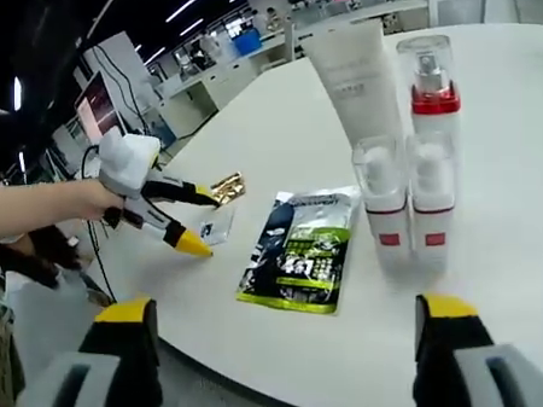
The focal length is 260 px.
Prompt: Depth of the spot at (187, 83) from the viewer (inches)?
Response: about 123.5 inches

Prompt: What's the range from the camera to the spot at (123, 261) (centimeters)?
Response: about 44.9 centimeters

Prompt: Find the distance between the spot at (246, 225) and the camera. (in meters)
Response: about 0.351 meters

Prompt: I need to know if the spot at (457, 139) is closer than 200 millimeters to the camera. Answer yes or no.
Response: yes

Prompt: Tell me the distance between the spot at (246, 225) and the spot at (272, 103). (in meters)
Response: about 0.477 meters

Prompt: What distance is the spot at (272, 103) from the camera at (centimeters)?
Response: about 70.1 centimeters

